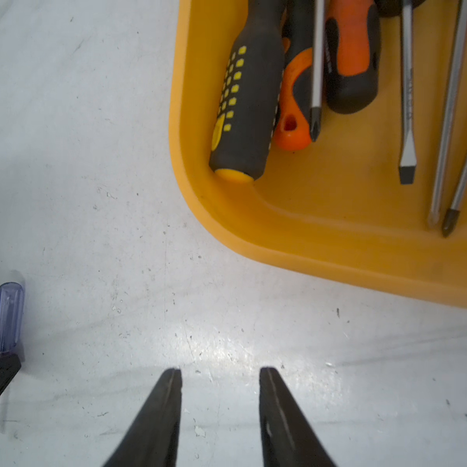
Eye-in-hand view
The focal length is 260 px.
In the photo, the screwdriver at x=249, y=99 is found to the right of the gripper.
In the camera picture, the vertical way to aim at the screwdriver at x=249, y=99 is up.
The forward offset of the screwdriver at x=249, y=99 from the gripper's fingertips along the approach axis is 0.065 m.
